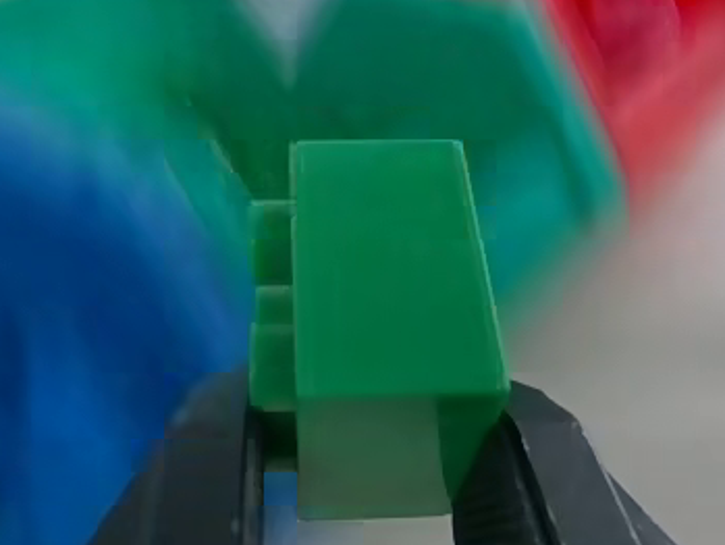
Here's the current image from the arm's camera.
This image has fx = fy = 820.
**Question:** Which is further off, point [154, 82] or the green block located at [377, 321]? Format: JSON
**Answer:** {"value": "point [154, 82]"}

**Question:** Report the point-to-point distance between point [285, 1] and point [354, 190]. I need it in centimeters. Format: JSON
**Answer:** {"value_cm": 19.9}

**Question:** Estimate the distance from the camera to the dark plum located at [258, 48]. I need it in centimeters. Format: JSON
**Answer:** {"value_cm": null}

